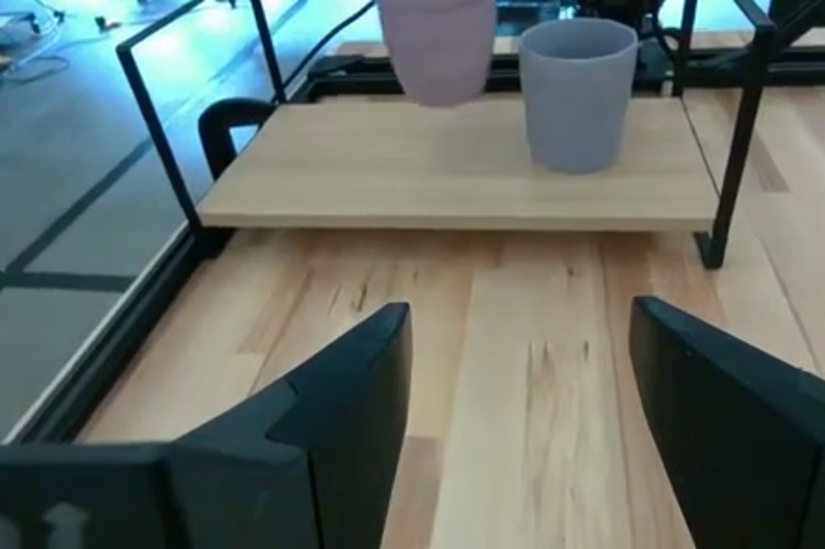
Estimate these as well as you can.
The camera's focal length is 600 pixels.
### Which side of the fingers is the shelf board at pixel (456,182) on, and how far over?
1.6cm left

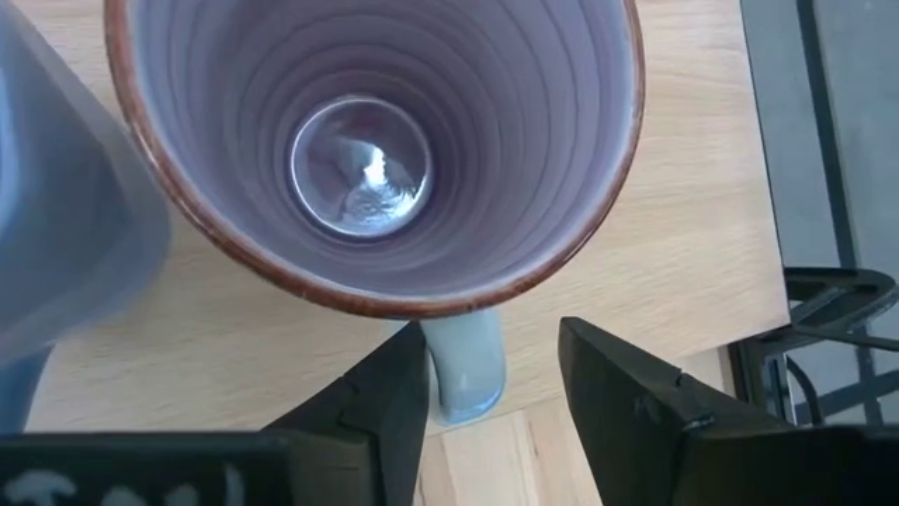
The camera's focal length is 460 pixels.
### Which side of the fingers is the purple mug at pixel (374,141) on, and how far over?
3.5cm left

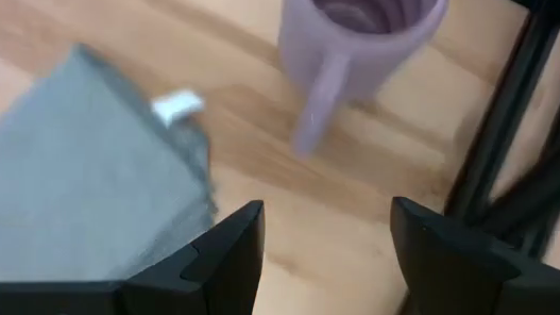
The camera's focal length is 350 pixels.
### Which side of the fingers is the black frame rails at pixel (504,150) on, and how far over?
15.2cm right

